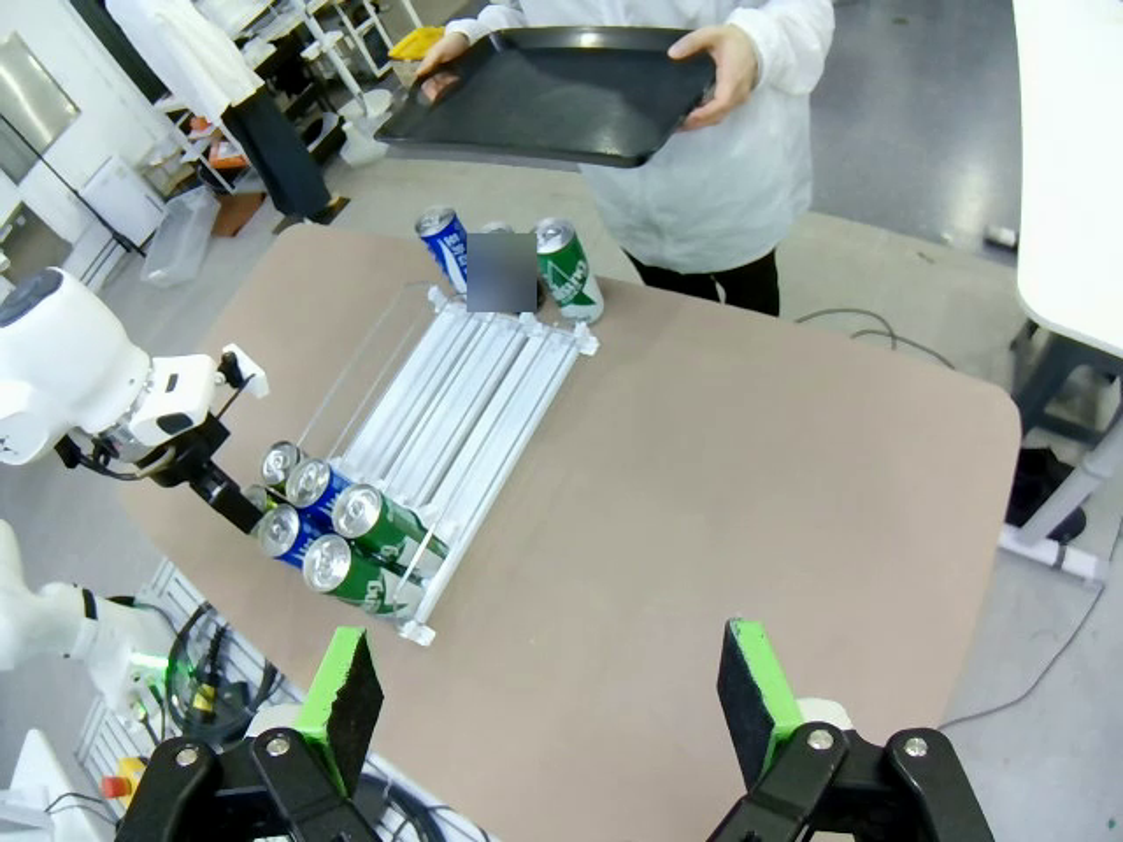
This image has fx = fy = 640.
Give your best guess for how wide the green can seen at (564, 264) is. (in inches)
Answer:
2.1
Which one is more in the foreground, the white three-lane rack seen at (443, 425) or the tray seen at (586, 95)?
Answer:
tray
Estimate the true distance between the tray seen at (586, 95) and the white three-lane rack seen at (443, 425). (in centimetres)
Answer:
40.3
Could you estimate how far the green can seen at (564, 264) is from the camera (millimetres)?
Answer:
646
